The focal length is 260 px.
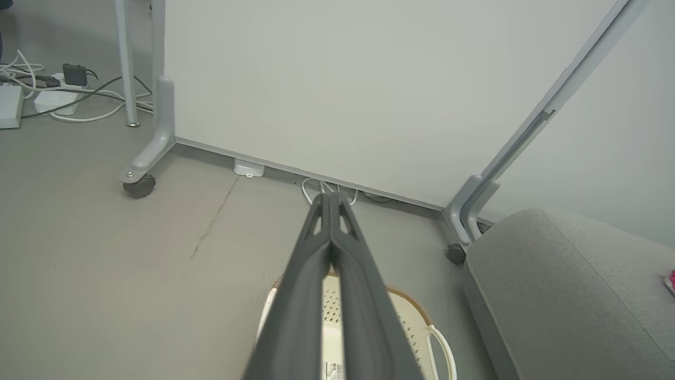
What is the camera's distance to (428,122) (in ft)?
2.400

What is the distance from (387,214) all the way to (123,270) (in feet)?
2.434

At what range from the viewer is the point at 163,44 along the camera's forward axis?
589 millimetres

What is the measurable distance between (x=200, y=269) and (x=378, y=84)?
1.977 ft

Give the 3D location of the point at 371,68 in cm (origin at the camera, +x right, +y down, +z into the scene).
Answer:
(8.3, -28.1, 63.9)

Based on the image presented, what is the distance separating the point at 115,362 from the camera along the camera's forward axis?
1.247ft

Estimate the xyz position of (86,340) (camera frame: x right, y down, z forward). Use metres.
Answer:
(-0.403, 0.253, 0.386)

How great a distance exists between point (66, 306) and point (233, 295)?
0.273 meters

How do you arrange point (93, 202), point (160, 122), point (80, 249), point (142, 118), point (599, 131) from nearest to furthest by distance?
point (80, 249) < point (93, 202) < point (160, 122) < point (599, 131) < point (142, 118)

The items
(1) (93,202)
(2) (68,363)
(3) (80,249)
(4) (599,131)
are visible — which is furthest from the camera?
(4) (599,131)

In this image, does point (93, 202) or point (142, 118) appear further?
point (142, 118)

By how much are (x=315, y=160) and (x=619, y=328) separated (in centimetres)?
71.7

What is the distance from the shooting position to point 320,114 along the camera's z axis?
0.707 m

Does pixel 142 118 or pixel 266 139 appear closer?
pixel 266 139

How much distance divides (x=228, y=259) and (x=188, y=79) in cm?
45.5

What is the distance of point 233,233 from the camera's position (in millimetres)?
643

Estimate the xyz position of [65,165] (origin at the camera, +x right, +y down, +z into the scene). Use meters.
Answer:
(-0.686, -0.040, 0.618)

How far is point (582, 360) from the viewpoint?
14.97 inches

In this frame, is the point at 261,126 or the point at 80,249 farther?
the point at 261,126

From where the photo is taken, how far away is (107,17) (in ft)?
4.007

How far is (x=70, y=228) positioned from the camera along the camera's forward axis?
510mm

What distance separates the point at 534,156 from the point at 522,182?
0.105m

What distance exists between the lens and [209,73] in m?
0.632
